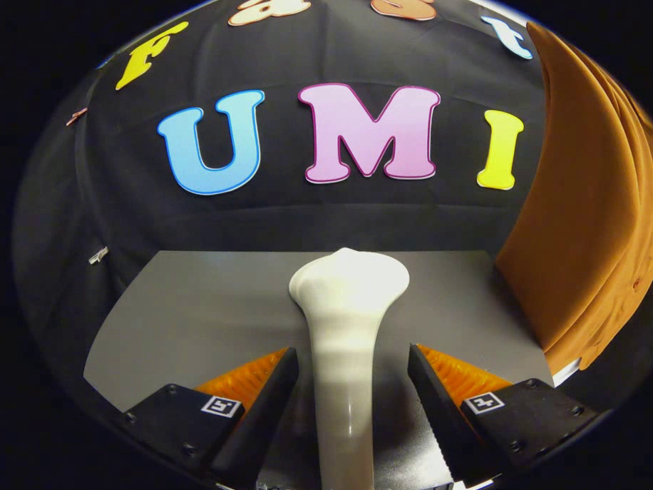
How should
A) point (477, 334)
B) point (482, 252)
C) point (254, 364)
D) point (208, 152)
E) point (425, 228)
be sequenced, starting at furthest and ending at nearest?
point (425, 228)
point (208, 152)
point (482, 252)
point (477, 334)
point (254, 364)

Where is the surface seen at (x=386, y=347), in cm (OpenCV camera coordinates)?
(4.9, 10.1, 17.8)

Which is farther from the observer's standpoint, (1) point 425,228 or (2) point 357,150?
(1) point 425,228

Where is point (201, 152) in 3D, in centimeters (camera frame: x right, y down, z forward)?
(-34.9, -28.9, 52.5)

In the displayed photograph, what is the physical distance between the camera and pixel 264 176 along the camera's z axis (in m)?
0.58

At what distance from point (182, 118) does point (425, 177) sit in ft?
2.35

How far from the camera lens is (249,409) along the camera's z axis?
2.84 inches

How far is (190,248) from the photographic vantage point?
71.3cm

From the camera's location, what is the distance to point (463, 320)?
0.19 m

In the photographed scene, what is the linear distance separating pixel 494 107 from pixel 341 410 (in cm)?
81.6

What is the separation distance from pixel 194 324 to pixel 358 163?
53.8cm

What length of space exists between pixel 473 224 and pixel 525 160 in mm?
339

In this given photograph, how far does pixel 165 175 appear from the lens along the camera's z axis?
0.55 m

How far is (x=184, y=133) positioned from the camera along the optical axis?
0.48 metres

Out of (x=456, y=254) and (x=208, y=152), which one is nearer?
(x=456, y=254)

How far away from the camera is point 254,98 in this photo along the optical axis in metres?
0.45

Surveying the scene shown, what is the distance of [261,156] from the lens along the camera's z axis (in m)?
0.55

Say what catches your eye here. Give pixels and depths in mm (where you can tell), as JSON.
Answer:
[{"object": "grey desk", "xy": [191, 322], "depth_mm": 220}, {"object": "white plastic garment steamer", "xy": [348, 322]}]
